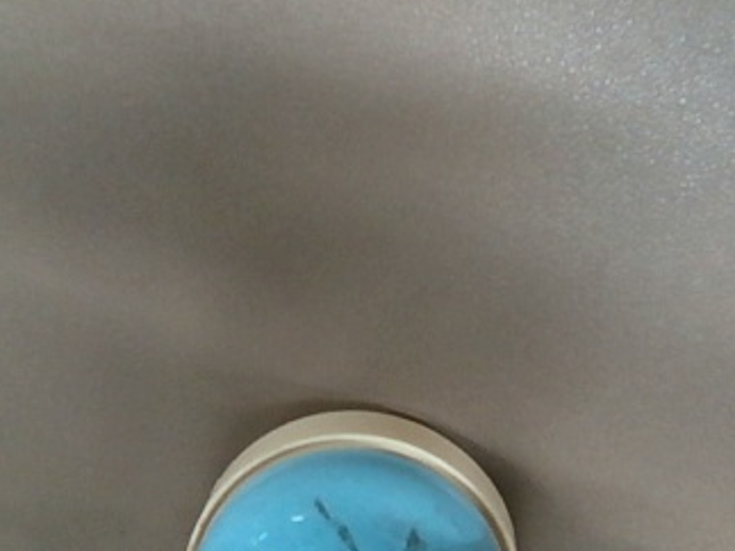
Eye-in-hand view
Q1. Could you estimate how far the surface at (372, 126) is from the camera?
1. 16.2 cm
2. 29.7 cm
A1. 1. 16.2 cm

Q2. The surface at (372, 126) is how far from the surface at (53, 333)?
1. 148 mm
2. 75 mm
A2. 2. 75 mm

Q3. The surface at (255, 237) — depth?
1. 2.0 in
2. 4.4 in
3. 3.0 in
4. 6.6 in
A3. 4. 6.6 in

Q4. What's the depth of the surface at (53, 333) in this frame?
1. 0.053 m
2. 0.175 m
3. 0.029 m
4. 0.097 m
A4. 2. 0.175 m

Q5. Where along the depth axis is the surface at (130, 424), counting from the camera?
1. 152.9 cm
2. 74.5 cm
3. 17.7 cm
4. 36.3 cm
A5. 3. 17.7 cm

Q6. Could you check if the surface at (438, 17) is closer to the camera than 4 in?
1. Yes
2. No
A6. 2. No

